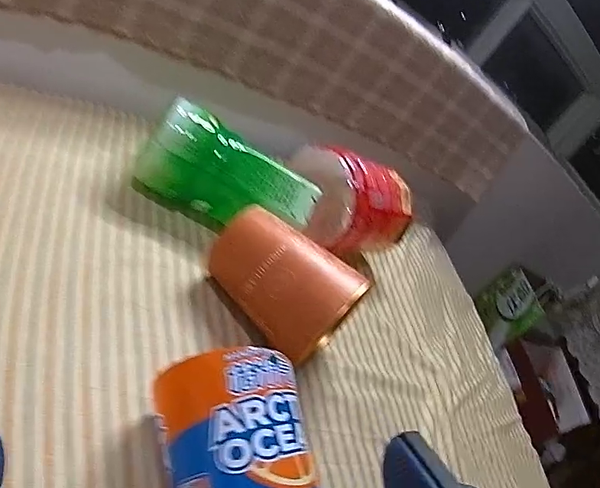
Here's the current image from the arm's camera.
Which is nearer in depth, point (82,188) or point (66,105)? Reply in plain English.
I'd say point (82,188).
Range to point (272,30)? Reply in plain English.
The camera is 36.5 centimeters from point (272,30).
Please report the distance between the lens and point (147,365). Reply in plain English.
I'd estimate 22.2 centimeters.
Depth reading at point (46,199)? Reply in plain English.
Approximately 25.2 centimeters.
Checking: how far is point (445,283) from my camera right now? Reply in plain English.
Estimated at 50.5 centimeters.
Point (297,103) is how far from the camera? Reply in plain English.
It's 43.0 centimeters away.
